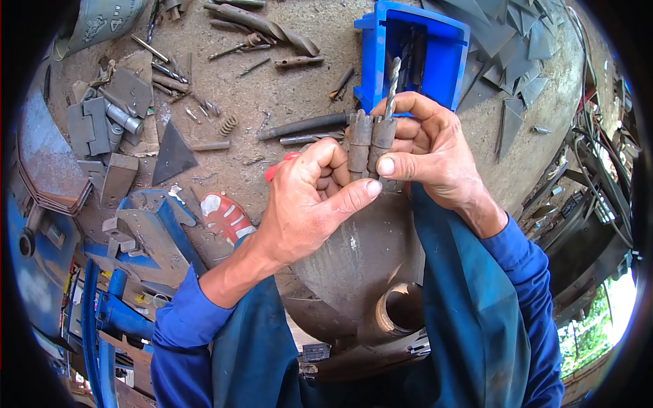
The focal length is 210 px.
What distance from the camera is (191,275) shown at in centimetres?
21.3

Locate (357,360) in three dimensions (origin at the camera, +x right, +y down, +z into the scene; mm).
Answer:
(67, 362, 388)

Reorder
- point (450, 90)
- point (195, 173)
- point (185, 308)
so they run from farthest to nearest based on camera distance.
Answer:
point (195, 173), point (450, 90), point (185, 308)

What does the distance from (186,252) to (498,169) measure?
0.929 meters

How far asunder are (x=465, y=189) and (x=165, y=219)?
533 mm

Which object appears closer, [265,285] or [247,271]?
[247,271]

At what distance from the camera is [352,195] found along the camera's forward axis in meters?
0.170

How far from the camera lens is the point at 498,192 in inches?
21.28

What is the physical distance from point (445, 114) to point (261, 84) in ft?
0.852

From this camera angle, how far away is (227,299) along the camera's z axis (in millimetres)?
195

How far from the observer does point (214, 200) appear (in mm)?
386

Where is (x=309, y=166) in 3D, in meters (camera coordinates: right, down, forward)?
(-0.015, -0.031, 0.164)

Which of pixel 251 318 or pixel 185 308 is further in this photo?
pixel 251 318

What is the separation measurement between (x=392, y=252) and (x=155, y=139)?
518 mm

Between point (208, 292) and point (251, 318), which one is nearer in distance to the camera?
point (208, 292)

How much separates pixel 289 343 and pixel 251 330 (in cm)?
5.8

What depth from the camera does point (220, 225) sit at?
0.410 metres

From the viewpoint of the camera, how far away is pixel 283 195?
0.534 feet

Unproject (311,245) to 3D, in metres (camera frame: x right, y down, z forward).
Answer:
(-0.014, 0.033, 0.172)

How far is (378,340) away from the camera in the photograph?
32.1 centimetres

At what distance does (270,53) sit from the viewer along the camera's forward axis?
0.236 meters

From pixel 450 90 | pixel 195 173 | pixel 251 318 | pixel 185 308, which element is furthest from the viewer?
pixel 195 173

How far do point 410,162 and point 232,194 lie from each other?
37.6 cm
